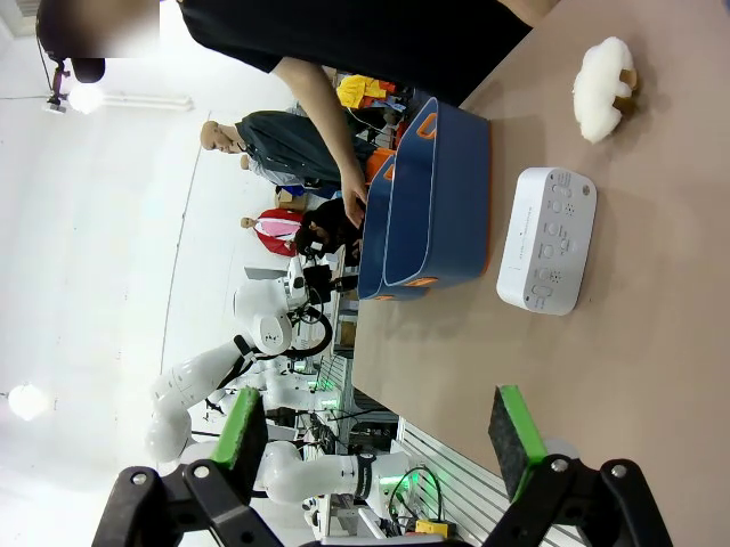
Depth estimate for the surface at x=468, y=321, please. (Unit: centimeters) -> 59.0 cm.
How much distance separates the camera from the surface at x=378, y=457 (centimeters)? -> 107.0 cm.
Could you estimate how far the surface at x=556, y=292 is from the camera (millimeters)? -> 360 mm.
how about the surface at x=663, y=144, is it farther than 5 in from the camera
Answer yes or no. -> Yes.
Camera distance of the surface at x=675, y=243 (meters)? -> 0.257 m.
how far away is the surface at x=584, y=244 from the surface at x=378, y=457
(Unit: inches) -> 35.4 in.
